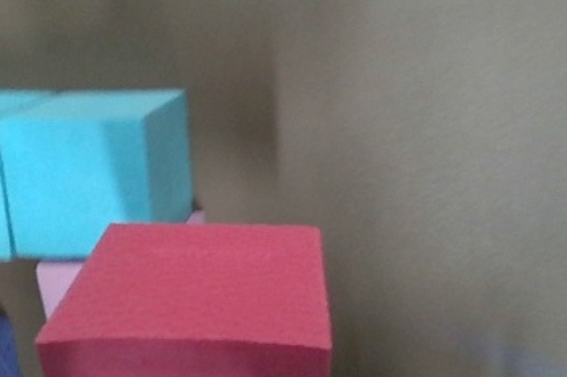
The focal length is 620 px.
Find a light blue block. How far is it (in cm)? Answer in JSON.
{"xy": [94, 159], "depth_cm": 23.6}
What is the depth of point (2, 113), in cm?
24.8
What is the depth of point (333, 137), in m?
0.277
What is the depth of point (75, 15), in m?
0.280
